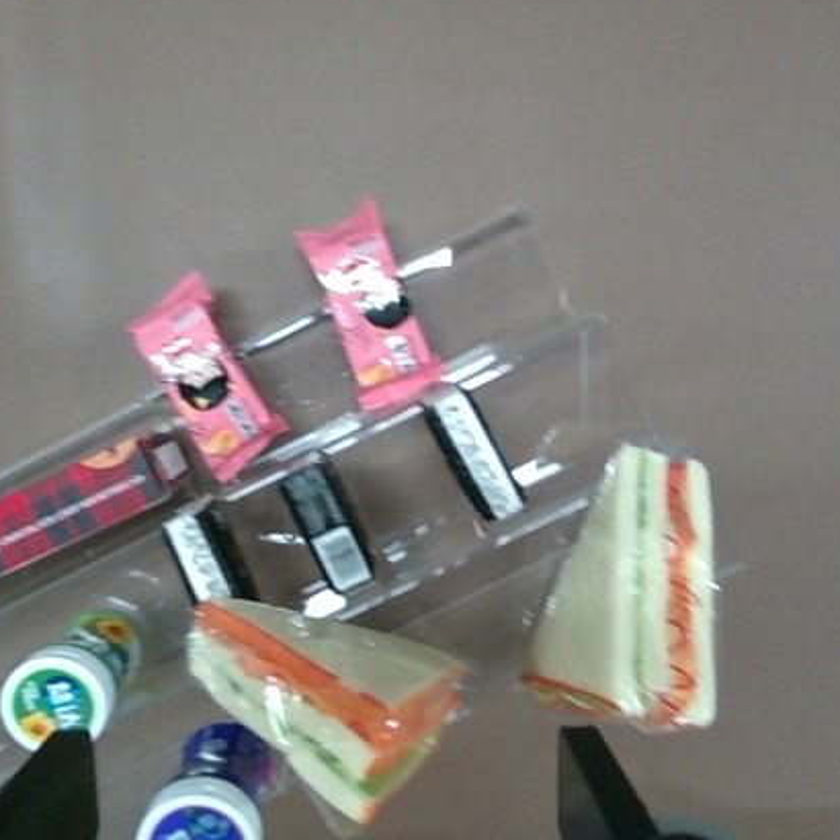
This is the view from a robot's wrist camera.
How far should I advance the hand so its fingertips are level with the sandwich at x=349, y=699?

0.189 m

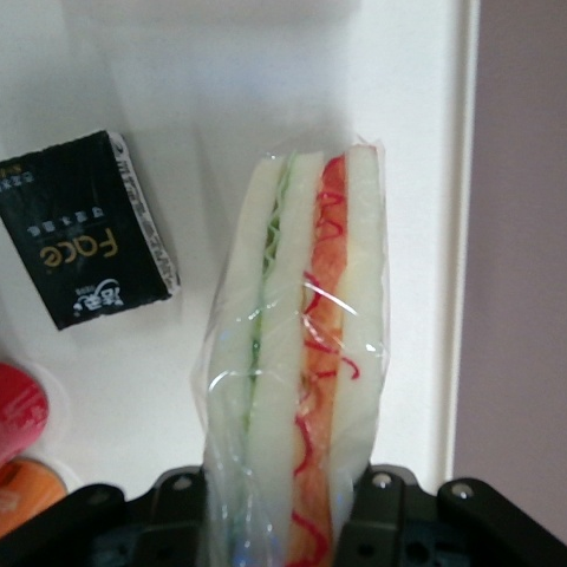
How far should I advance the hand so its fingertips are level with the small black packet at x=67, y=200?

0.034 m

